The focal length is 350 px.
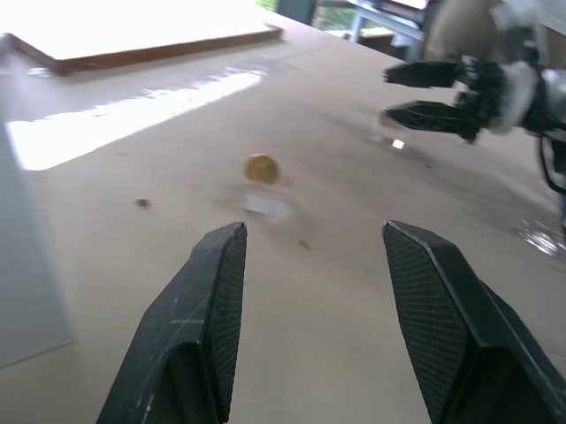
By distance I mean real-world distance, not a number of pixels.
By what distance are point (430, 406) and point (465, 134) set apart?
0.337m

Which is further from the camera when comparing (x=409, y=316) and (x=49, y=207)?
(x=49, y=207)

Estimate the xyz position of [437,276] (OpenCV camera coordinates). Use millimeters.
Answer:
(29, 13, 70)

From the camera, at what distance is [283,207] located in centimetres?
24.4

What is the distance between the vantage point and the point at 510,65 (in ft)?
1.070

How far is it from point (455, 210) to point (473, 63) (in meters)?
0.149

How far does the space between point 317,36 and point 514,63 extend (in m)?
0.502

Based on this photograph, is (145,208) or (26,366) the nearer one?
(26,366)

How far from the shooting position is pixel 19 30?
35.2cm

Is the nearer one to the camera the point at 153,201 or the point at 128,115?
the point at 153,201

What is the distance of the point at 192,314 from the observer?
63 millimetres

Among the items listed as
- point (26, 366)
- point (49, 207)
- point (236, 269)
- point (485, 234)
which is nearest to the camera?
point (236, 269)

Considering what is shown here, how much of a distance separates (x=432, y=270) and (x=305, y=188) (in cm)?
20.1

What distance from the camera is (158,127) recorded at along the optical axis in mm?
295

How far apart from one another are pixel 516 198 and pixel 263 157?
0.258m

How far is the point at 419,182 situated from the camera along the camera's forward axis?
0.329 metres

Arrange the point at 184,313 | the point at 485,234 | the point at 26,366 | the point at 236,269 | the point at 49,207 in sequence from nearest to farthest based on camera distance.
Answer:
the point at 184,313 < the point at 236,269 < the point at 26,366 < the point at 49,207 < the point at 485,234

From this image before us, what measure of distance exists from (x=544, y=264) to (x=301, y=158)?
210 mm

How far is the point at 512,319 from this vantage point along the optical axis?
0.062m

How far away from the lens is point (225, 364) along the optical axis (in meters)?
0.069

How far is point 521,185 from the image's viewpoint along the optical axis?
1.241 feet

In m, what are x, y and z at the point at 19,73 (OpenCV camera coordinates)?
(-0.251, -0.126, 0.313)

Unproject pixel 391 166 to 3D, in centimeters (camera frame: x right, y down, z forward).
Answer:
(9.5, -4.3, 34.3)
